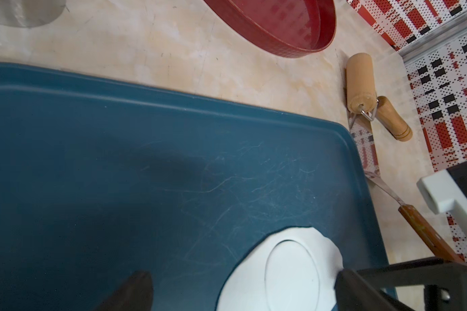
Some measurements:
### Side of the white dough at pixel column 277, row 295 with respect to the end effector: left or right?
right

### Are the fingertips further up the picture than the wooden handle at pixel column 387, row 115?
No.

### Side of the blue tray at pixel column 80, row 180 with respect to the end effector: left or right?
left

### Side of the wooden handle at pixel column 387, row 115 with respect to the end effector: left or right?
right

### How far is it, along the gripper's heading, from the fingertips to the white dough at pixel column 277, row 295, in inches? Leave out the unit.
2.0

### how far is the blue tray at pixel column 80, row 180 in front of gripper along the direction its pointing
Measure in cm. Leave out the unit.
4.8

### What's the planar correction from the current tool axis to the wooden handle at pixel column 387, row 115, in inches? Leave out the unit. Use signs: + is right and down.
(10.0, 1.3)

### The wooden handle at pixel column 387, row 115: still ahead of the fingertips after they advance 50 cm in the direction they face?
No.

